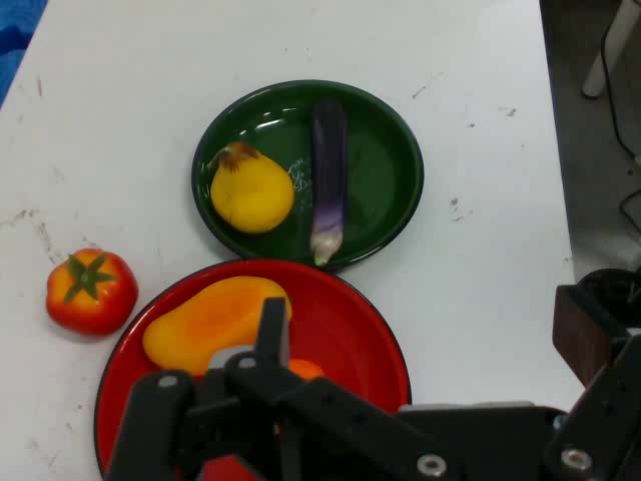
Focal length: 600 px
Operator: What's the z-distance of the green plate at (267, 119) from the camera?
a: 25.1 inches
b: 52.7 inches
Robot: a
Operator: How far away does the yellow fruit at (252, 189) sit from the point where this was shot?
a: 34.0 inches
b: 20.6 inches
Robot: b
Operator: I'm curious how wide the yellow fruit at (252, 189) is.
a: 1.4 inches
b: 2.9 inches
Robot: b
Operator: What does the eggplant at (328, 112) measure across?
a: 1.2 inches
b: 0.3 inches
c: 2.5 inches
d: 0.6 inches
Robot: a
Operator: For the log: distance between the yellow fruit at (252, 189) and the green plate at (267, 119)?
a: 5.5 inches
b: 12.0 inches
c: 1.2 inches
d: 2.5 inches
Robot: a
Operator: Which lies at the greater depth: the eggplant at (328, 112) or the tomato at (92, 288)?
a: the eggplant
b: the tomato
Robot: a
